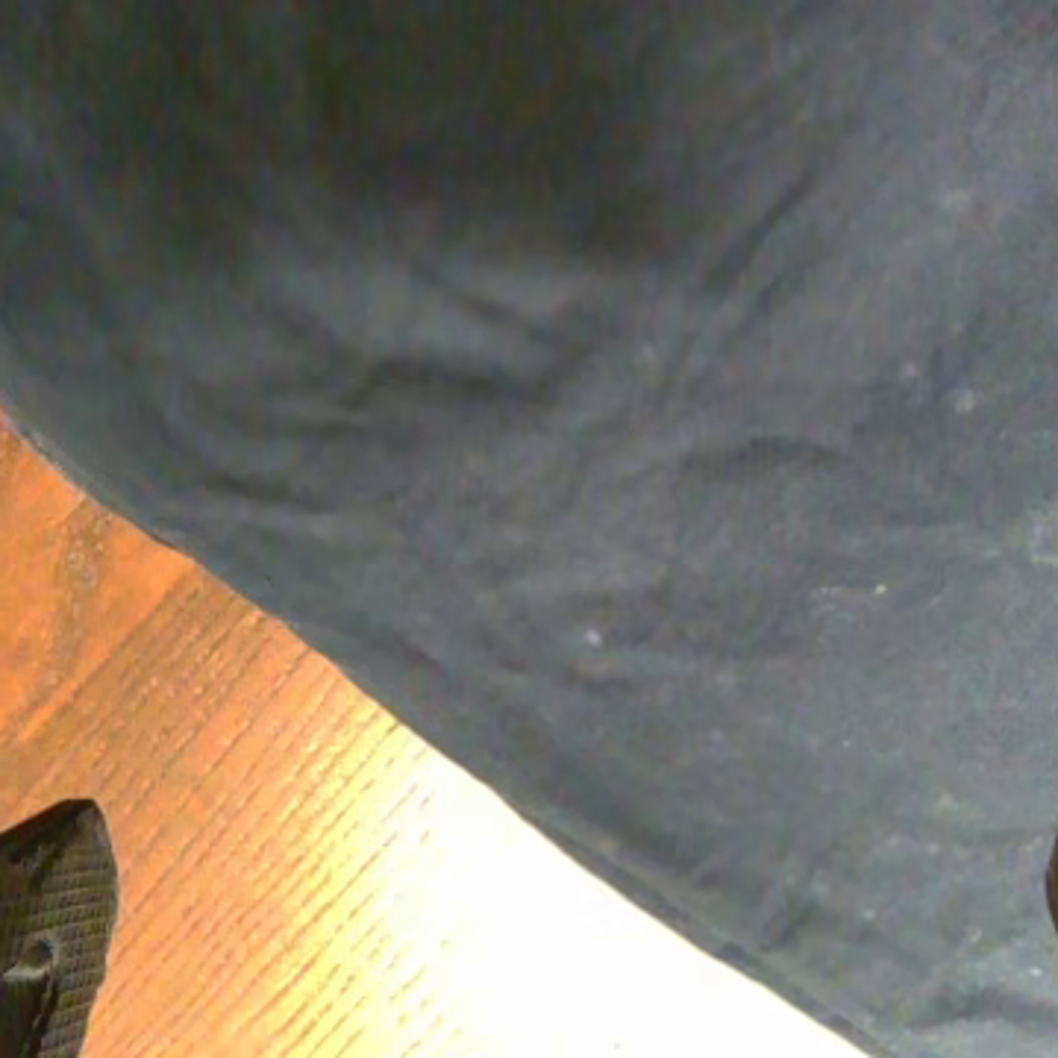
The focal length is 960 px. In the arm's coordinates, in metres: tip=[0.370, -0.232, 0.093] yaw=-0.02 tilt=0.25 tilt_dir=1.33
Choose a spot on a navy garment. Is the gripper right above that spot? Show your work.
Navy garment: at (827, 392)
Where the gripper would land: (549, 612)
Gap right in the picture ≈ 0.052 m
Gap up in the picture ≈ 0.043 m
Picture right, in the arm's axes = (cos(yaw), sin(yaw)) = (cos(-0.02), sin(-0.02)) = (1.000, -0.020)
Picture up, in the arm's axes = (-sin(yaw), cos(yaw)) = (0.020, 1.000)
Move = gap right × picture right + gap up × picture up = 0.052 × (1.000, -0.020) + 0.043 × (0.020, 1.000) = (0.053, 0.042) m
Goal = tip + move = (0.370, -0.232) + (0.053, 0.042) = (0.423, -0.190) m
Length of the move = √(0.053² + 0.042²) = 0.068 m
Lined up (within 0.02 m)? 0.068 ≥ 0.02, so no
